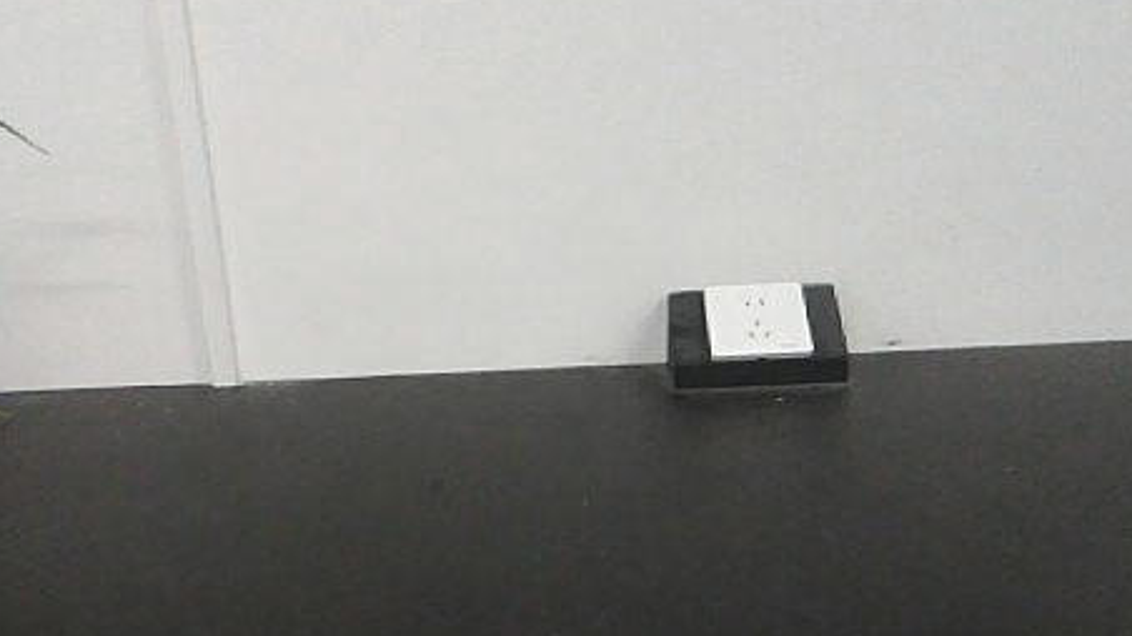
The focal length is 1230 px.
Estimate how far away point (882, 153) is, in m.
1.082
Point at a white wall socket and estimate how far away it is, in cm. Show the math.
Location: (752, 319)
Edges: (708, 324), (808, 318)
Size in the image = sqrt((808 - 708)**2 + (324 - 318)**2) = 100 px
Actual size ~ 8.6 cm
Depth = focal length * actual size / size in the image = 1230 * 8.6 / 100 = 105.8 cm
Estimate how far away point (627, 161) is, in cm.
111.1
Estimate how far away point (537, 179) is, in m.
1.127
